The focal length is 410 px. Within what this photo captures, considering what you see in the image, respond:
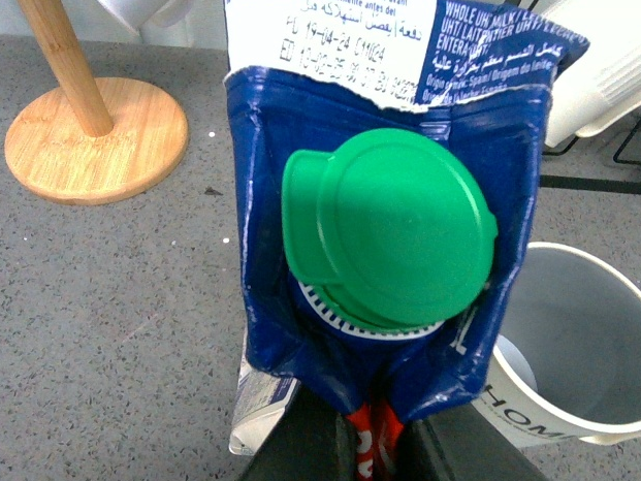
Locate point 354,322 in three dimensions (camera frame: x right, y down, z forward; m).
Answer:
(0.005, 0.012, 0.062)

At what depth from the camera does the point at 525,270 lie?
7.90 inches

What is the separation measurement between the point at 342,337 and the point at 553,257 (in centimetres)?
16.4

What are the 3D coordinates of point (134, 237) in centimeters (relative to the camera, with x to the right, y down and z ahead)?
(-12.7, -0.2, 28.2)

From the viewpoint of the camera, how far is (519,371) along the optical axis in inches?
9.75

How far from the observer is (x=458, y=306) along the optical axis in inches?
2.41

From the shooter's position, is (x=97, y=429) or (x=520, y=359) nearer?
(x=97, y=429)

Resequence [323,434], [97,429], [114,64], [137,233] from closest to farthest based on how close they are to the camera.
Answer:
[323,434]
[97,429]
[137,233]
[114,64]

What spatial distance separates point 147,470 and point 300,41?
0.219m

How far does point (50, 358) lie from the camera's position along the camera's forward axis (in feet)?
0.757

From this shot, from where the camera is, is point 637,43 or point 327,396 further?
point 637,43

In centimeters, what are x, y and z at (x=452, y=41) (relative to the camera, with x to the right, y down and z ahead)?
(2.3, -3.4, 7.0)

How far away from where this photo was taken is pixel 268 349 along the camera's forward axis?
0.201 ft

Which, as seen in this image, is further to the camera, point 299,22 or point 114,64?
point 114,64

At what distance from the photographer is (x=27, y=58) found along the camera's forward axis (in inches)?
14.80

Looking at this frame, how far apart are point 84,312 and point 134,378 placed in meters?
0.055

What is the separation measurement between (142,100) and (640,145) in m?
0.468

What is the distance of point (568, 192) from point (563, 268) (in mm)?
198

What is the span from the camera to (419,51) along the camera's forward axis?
6.9 cm

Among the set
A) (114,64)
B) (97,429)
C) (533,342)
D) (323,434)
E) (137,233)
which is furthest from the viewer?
(114,64)

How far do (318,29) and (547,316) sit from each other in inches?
8.44

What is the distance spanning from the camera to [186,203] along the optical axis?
0.303m

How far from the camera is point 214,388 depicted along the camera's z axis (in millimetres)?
231
